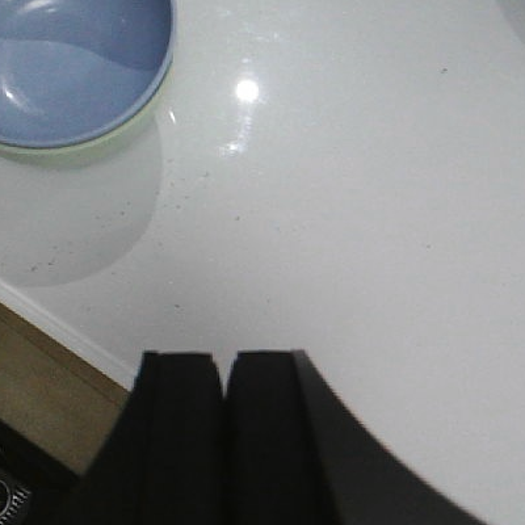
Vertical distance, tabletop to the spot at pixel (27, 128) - 1.9 centimetres
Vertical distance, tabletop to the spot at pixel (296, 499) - 25.6 centimetres
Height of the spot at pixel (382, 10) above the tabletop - 0.0 centimetres
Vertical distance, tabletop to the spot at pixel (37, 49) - 2.0 centimetres
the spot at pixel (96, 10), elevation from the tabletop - 3.1 centimetres
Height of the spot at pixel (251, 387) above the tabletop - 23.9 centimetres
